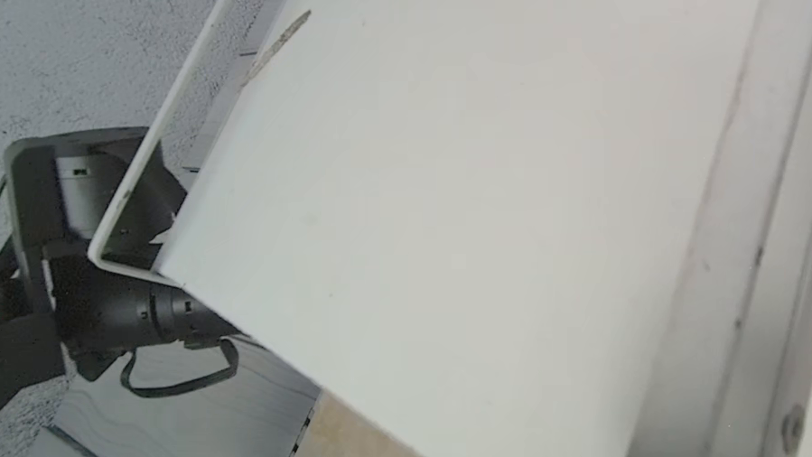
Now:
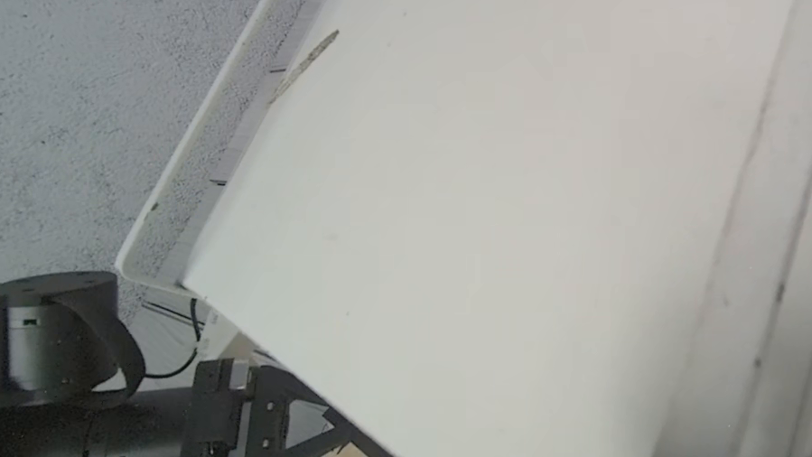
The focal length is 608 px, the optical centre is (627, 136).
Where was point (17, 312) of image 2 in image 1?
moved
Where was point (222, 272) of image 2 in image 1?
[201, 258]
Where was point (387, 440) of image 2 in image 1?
[376, 420]
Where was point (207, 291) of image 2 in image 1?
[185, 278]
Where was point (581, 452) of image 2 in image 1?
[565, 420]
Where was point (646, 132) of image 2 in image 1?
[624, 105]
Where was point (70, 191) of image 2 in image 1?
hidden
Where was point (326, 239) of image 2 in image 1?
[304, 221]
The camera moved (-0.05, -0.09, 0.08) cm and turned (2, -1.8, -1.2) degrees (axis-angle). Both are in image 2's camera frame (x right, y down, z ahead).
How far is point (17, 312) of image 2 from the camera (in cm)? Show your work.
Same point in image 1: it moved, so can't triangulate
Depth by eye ≈ 32.6 cm
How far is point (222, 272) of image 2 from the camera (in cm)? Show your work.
Same point in image 1: (201, 258)
Lens distortion: small, but non-square pixels can throw off triangulation
Depth by eye ≈ 23.6 cm
